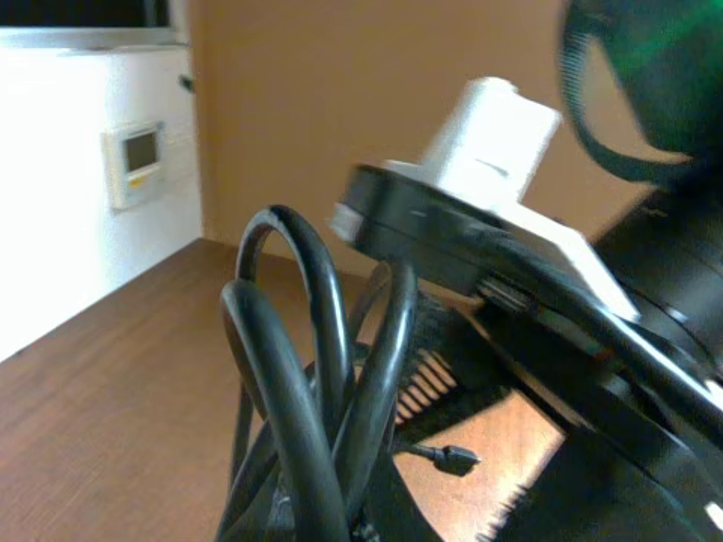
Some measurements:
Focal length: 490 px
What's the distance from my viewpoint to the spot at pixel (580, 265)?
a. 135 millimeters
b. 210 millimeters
a.

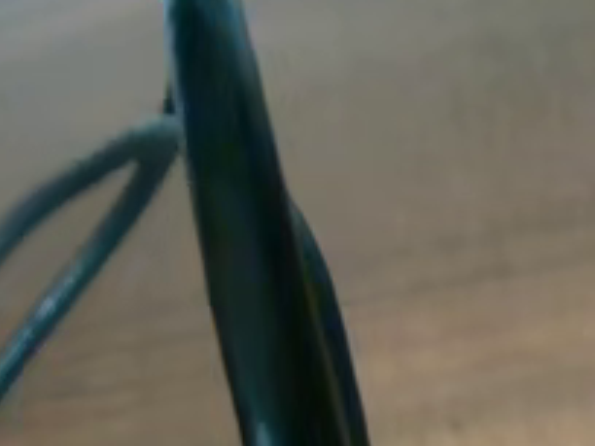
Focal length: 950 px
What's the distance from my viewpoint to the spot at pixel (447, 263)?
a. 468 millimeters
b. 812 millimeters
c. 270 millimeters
a.

